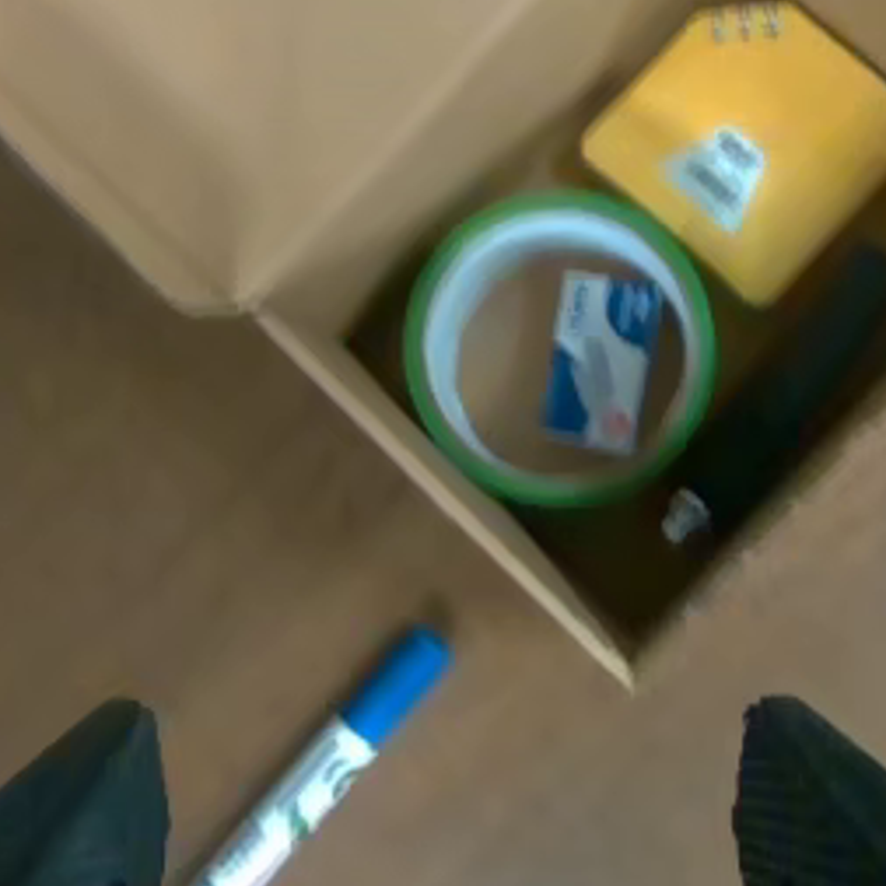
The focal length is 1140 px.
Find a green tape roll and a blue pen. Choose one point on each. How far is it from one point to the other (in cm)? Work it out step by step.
Green tape roll: pixel (537, 225), depth ≈ 34.0 cm
Blue pen: pixel (295, 807), depth ≈ 36.0 cm
Offset in the image plane ≈ 19.7 cm
Depth offset = 36.0 - 34.0 = 2.0 cm
Straight-line distance = √(offset in the image plane² + depth offset²) = √(19.7² + 2.0²) = 19.8 cm
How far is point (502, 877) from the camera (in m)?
0.361
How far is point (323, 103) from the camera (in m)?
0.292
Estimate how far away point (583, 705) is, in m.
0.364
